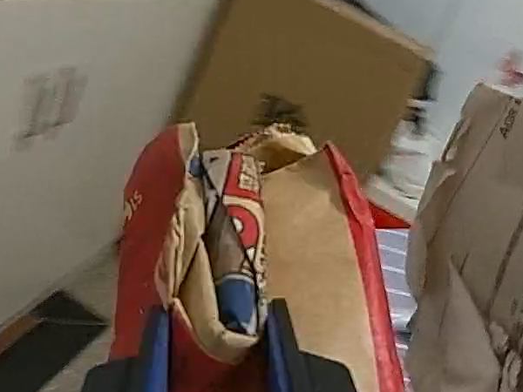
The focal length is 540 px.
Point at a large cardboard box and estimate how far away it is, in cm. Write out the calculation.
Position in the image: (293, 57)
Edges: (208, 42), (392, 131)
Apparent size = √((392 - 208)² + (131 - 42)²) = 204 px
Actual size ≈ 44.2 cm
Distance from the camera = focal length · actual size / apparent size = 540 · 44.2 / 204 = 117.0 cm
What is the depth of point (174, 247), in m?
0.12
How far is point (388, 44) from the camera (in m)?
1.02
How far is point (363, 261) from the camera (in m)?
0.13
